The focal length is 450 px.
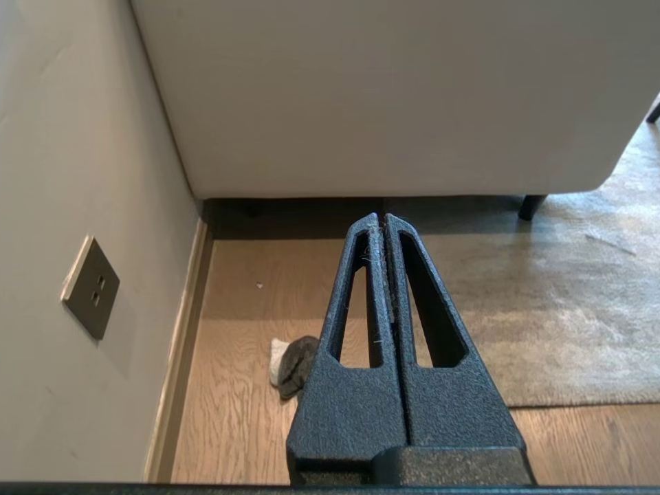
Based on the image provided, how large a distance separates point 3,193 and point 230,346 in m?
0.546

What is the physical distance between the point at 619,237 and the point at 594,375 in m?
0.389

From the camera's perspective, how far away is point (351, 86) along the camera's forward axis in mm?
714

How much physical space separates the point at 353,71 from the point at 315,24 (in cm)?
9.2

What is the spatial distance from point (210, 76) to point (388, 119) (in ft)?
0.963

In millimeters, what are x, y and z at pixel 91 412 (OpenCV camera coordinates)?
(-263, 183, 499)

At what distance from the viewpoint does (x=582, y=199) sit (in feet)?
3.633

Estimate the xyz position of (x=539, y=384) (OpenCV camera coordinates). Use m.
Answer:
(0.378, 0.248, 0.793)

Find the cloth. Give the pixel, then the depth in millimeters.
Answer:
[294, 357], 769 millimeters

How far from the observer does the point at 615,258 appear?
0.986m

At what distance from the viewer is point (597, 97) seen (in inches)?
29.27

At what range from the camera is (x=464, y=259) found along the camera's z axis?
0.978 metres

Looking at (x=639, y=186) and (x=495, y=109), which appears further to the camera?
(x=639, y=186)

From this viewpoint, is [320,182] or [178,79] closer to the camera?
[178,79]

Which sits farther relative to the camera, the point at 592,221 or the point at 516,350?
the point at 592,221

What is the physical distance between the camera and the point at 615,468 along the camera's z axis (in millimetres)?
712

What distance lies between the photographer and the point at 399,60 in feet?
2.242

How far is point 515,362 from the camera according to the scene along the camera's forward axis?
0.821m
